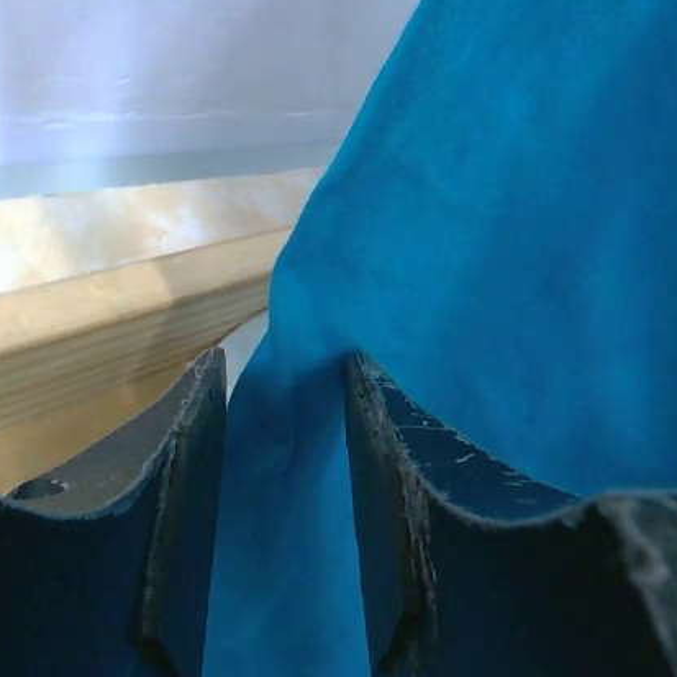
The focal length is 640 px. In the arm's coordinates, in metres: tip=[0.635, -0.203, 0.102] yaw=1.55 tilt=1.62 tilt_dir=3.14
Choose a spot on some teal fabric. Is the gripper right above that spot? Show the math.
Teal fabric: pixel (548, 225)
Going straight down, the gripper lands at: (286, 366)
Error right in the image ≈ 0.046 m
Error up in the image ≈ 0.022 m
Image right, in the arm's axes = (cos(yaw), sin(yaw)) = (cos(1.55), sin(1.55)) = (0.021, 1.000)
Image up, in the arm's axes = (-sin(yaw), cos(yaw)) = (-1.000, 0.021)
Move = error right × image right + error up × image up = 0.046 × (0.021, 1.000) + 0.022 × (-1.000, 0.021) = (-0.021, 0.046) m
Goal = tip + move = (0.635, -0.203) + (-0.021, 0.046) = (0.614, -0.157) m
Length of the move = √((-0.021)² + 0.046²) = 0.051 m
Lined up (within 0.02 m)? 0.051 ≥ 0.02, so no
